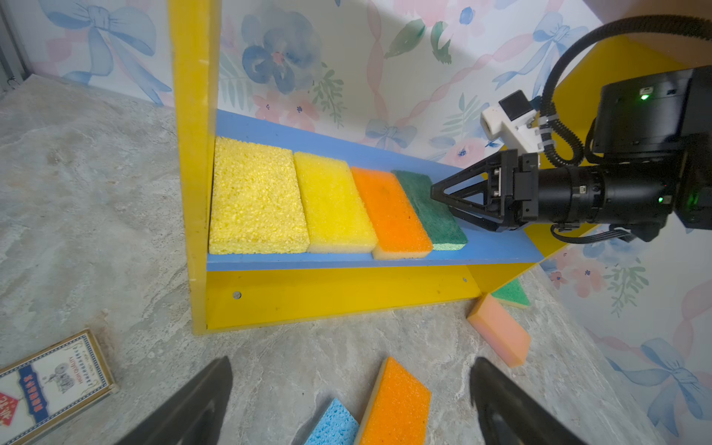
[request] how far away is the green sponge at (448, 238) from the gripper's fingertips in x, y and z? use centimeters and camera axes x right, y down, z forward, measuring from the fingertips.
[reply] [12.0, -3.9, 20.5]
